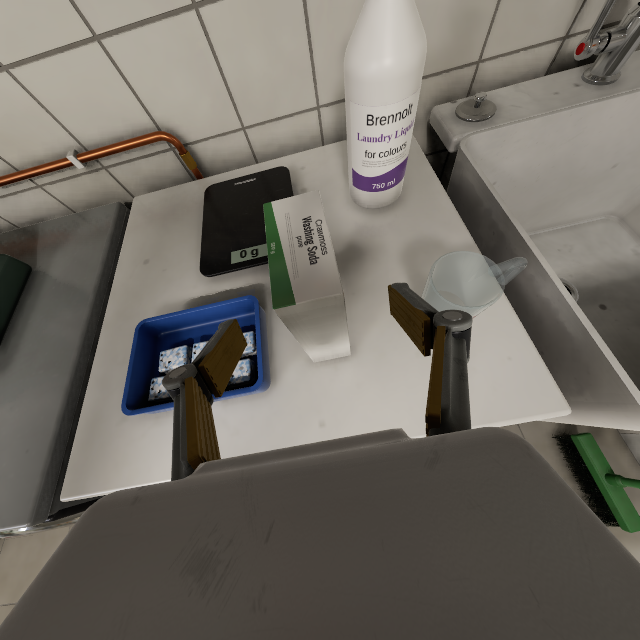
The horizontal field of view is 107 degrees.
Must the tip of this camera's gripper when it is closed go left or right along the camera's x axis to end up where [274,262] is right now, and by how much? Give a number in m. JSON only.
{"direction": "left", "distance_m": 0.030}

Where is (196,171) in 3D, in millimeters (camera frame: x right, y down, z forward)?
(-263, -316, 501)

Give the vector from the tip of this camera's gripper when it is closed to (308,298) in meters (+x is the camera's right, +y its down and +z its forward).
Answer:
(-0.004, -0.016, -0.013)

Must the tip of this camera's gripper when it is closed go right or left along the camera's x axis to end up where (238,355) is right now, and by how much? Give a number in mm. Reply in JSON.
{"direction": "left", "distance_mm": 54}

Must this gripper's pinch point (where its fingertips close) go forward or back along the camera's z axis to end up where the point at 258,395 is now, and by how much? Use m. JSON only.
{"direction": "forward", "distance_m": 0.127}

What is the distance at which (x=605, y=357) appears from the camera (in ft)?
0.823

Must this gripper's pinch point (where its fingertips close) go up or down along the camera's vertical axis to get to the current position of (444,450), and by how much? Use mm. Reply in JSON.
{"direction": "down", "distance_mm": 24}

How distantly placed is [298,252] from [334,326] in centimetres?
7.0

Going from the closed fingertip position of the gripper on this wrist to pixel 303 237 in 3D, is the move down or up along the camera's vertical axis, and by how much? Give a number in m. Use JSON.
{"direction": "up", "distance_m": 0.065}

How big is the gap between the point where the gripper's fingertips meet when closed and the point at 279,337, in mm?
165

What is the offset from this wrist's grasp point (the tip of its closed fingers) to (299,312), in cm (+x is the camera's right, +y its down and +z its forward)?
(-1.1, -0.7, -0.1)

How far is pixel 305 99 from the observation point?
17.17 inches

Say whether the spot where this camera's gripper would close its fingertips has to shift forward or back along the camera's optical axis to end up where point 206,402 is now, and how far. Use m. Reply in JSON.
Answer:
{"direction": "back", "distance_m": 0.049}

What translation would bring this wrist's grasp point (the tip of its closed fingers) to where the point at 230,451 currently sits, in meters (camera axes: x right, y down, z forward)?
(-0.102, 0.154, 0.106)

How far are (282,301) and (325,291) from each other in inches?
1.19

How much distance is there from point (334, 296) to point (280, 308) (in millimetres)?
38

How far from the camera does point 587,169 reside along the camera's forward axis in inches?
20.14

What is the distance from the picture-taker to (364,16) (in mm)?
225

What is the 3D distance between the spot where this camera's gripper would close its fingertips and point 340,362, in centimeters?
14.2

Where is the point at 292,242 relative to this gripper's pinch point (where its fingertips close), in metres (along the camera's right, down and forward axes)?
(-0.017, -0.061, 0.009)
